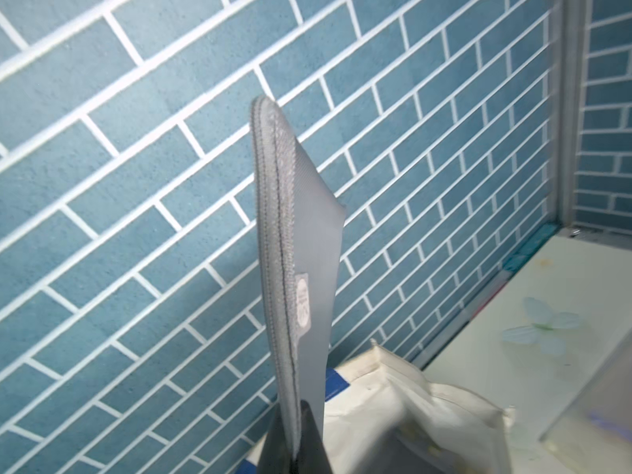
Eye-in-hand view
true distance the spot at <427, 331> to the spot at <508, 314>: 148 mm
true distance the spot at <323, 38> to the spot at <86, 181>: 277 mm
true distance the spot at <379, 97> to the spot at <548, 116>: 399 mm
